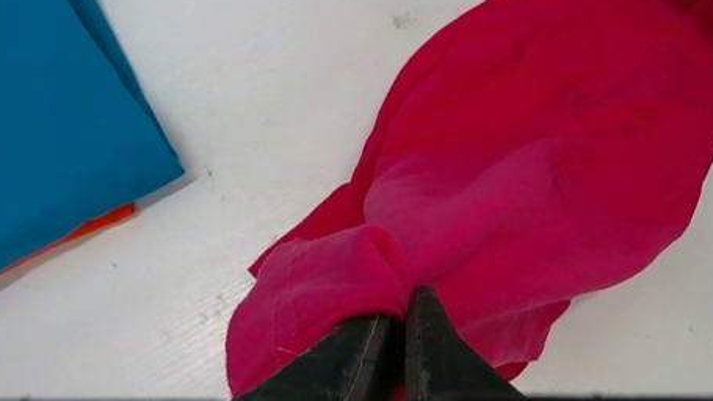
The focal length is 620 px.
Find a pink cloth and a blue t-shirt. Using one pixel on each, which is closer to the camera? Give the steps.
Pink cloth: at (586, 160), depth ~ 44.8 cm
Blue t-shirt: at (47, 138), depth ~ 40.7 cm
Comparison: 40.7 < 44.8
Closer to the camera: blue t-shirt
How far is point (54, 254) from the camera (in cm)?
44.5
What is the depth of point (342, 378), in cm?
8.7
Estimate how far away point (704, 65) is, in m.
0.484
